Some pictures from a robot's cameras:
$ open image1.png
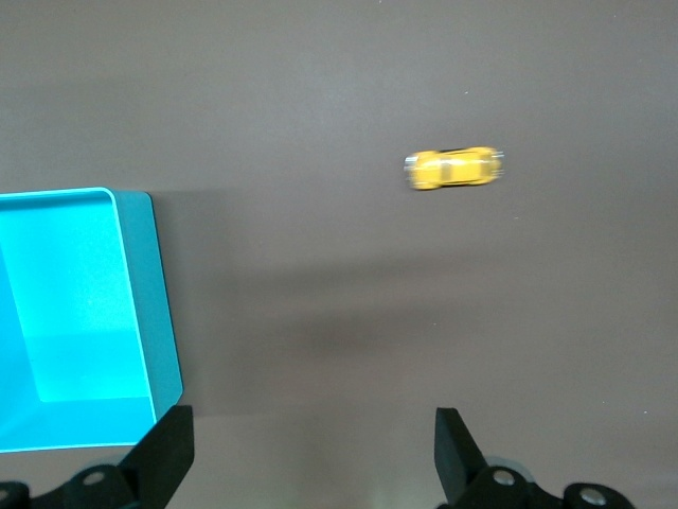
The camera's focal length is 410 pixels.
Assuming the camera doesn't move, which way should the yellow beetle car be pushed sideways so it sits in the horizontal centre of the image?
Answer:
left
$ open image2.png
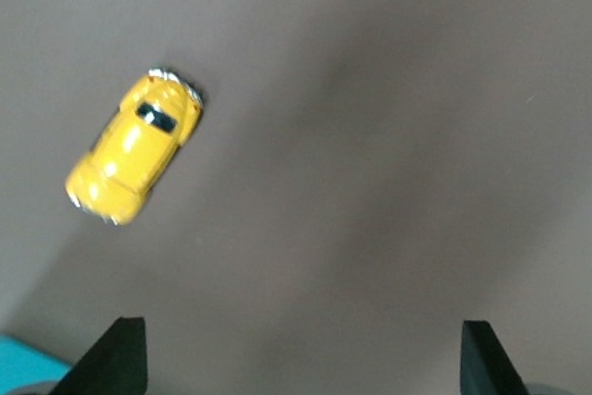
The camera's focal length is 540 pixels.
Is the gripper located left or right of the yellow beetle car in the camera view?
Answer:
right
